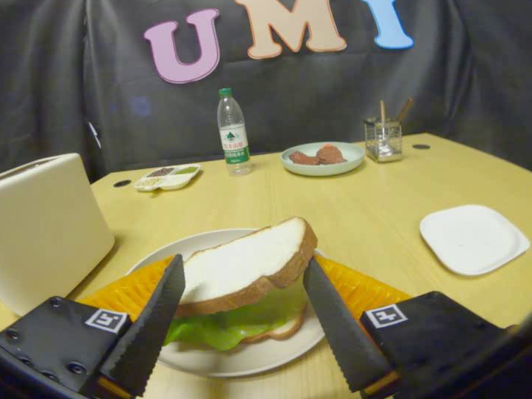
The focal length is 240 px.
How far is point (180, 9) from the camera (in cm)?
74.6
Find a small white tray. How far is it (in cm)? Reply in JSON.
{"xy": [173, 180], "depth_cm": 58.8}
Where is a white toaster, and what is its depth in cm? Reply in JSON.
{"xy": [48, 239], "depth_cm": 18.7}
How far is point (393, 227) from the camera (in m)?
0.286
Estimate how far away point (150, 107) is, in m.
0.898
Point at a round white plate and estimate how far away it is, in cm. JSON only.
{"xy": [351, 150], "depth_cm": 61.1}
